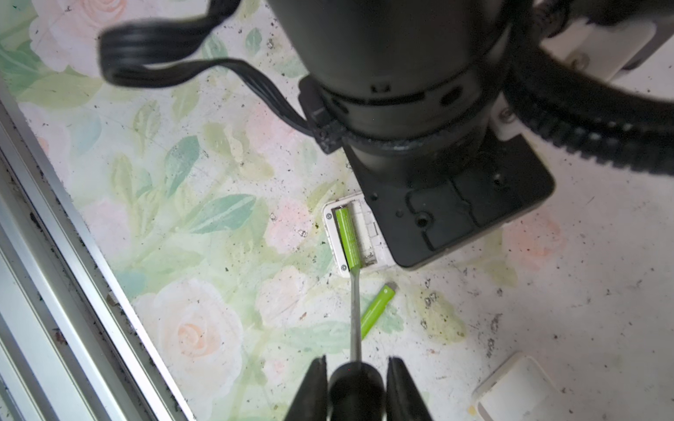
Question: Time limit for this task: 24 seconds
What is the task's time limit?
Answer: The time limit for the task is 24 seconds.

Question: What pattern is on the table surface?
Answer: It has a floral pattern of pale pink roses and green leaves.

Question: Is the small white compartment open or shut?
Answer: The small white compartment is open.

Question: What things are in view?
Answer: In view are two green batteries, an open white compartment, a white plastic piece, dark robot parts with black cables, a thin rod, metal rails and a floral surface.

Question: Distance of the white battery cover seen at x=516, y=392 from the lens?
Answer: around 20.8cm

